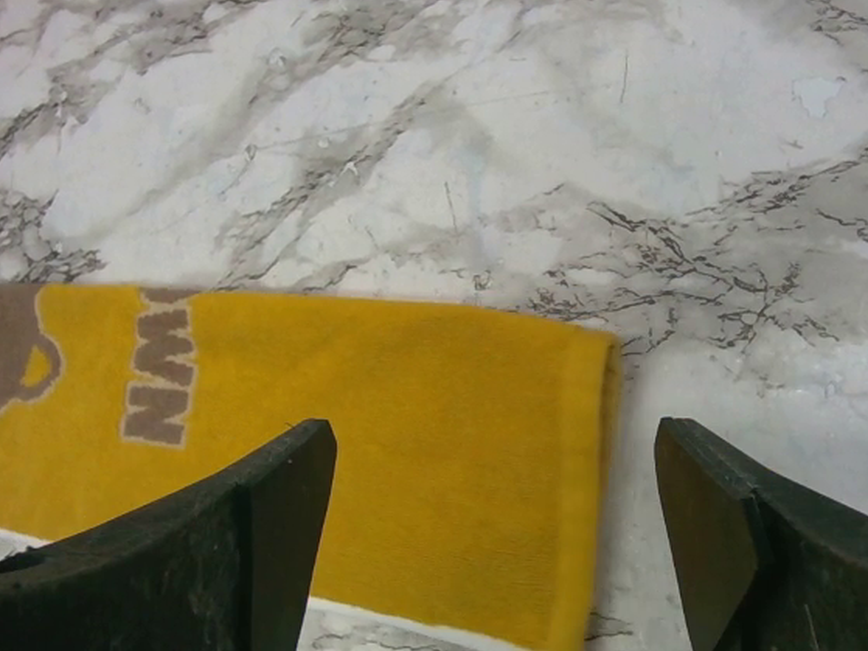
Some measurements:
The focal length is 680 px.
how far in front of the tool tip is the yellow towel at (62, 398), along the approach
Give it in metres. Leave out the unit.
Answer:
0.117
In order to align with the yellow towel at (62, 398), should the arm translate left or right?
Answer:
left
